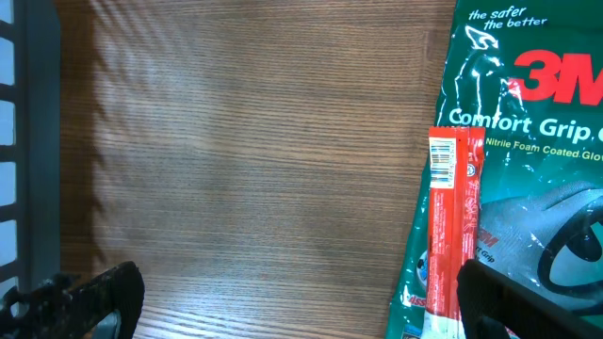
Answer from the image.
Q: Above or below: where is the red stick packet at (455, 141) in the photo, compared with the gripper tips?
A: The red stick packet at (455, 141) appears above the gripper tips in the photo.
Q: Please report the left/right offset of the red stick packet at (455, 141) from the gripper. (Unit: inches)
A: Taken left-right from the claw, the red stick packet at (455, 141) is located 3.8 inches to the right.
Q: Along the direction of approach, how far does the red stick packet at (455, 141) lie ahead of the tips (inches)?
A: For the fingertips to be even with the red stick packet at (455, 141), the arm must advance 4.3 inches.
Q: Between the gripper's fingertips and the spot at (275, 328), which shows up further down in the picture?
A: The spot at (275, 328) is further down in the picture.
